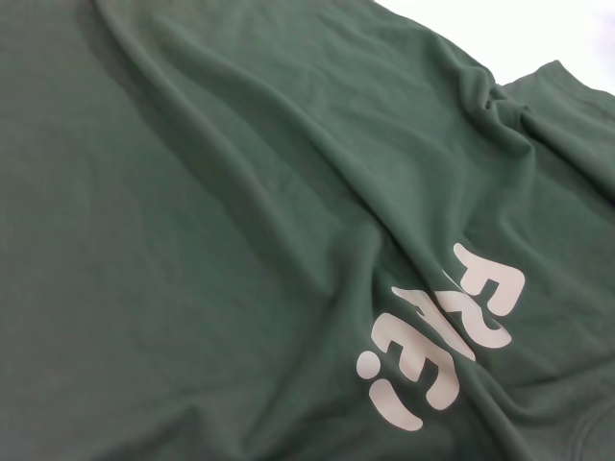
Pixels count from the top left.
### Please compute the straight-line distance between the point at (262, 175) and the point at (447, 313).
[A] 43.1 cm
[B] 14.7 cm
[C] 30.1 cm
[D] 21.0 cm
[B]

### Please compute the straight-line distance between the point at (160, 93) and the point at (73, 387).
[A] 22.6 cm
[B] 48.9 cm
[A]

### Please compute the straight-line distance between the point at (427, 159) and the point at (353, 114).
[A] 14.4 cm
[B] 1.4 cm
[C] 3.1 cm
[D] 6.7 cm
[D]

